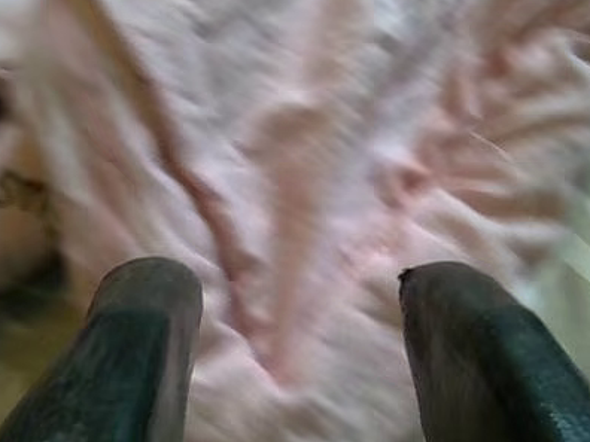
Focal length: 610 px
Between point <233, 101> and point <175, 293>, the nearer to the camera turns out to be point <175, 293>.
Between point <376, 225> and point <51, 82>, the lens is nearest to point <51, 82>.
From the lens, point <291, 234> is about 18.6 cm away.
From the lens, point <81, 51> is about 16.6 cm away.
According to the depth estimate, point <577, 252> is 20.8 cm from the camera.
